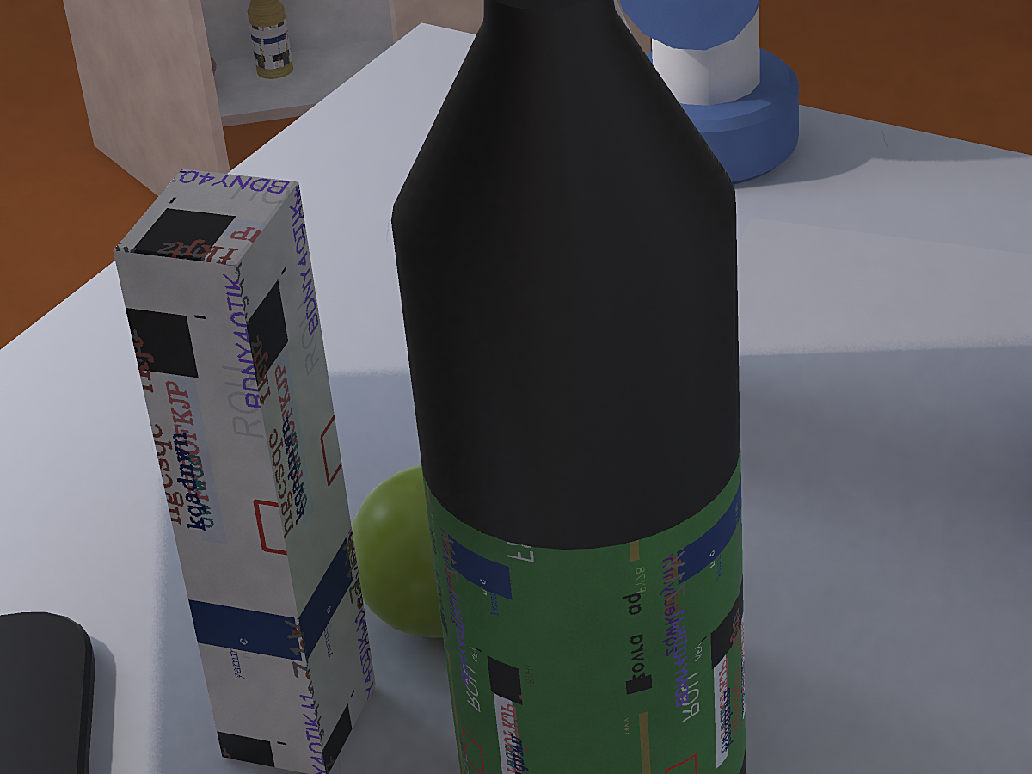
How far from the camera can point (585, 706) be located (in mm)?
604

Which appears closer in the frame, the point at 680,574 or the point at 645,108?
the point at 645,108

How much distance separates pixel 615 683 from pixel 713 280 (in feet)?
0.401

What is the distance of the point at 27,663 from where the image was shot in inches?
30.20

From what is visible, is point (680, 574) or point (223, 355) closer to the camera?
point (680, 574)

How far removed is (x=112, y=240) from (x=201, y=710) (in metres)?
1.982

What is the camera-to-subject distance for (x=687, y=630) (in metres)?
0.599

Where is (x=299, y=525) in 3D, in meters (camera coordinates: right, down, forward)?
(-0.066, 0.042, 0.674)

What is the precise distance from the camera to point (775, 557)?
79.7cm

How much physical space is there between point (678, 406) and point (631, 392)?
0.017 meters

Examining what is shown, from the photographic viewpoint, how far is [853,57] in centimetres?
291.4

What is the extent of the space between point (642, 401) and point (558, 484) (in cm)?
3.2

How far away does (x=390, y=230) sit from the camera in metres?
0.999

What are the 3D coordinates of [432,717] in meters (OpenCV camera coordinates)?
(-0.028, 0.112, 0.745)

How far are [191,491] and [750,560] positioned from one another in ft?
0.748

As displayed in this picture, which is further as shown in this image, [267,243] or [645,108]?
[267,243]

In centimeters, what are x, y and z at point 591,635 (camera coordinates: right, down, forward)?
(2.0, 6.7, 58.8)

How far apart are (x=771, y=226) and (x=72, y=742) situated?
404 mm

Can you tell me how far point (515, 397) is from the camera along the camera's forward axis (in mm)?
545

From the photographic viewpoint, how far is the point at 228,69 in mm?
2985

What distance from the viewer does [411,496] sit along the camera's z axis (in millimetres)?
751

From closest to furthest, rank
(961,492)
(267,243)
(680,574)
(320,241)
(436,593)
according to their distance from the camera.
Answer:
(680,574), (267,243), (436,593), (961,492), (320,241)

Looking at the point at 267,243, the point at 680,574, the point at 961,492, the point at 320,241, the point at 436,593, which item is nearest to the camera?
the point at 680,574
